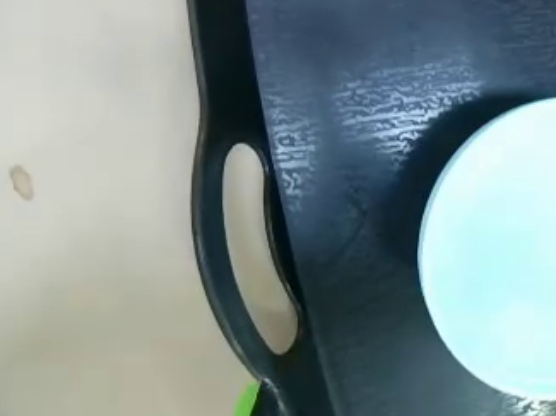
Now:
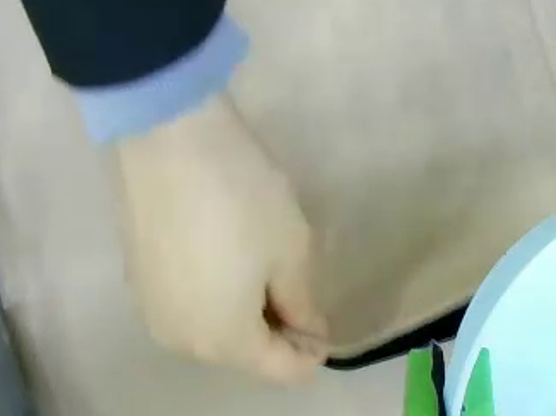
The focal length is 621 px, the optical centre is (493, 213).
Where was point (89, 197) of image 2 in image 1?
[17, 284]
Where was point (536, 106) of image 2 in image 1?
out of view
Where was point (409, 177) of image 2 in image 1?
hidden
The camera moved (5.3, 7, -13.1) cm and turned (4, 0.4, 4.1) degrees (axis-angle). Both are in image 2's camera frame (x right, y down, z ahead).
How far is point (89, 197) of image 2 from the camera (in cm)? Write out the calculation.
Match in image 1: (17, 284)
Lens distortion: too large to triangulate
Estimated depth ≈ 34.1 cm
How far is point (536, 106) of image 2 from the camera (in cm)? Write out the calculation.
Match in image 1: out of view, so can't triangulate
Estimated depth ≈ 42.3 cm
